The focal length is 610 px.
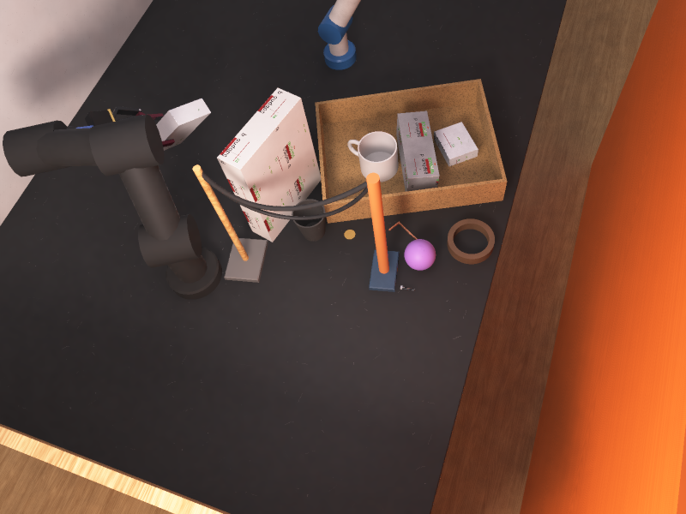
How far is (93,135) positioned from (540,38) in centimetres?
114.6

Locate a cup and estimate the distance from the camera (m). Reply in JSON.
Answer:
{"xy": [314, 230], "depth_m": 1.328}

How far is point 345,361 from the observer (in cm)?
124.0

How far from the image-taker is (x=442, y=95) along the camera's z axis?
1481 mm

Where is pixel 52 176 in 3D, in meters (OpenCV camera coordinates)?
(-0.744, -0.208, 1.563)

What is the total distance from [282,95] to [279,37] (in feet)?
1.86

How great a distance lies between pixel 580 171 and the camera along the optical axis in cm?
221.9

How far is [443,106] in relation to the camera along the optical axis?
151.6 cm

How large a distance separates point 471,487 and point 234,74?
134.5 cm

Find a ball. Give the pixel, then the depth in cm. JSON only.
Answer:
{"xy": [419, 254], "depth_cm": 126.4}

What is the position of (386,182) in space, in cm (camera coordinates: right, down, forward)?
(10.2, -17.6, 143.2)

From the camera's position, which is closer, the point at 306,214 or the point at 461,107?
the point at 306,214

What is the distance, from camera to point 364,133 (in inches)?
59.36

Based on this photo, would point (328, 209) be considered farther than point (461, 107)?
No

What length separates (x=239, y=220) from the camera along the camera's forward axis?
143.2cm

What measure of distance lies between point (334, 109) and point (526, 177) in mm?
1017

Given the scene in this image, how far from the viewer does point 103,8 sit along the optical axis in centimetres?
165.7

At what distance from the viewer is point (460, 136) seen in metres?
1.43

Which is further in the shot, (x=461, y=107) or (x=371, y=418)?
(x=461, y=107)
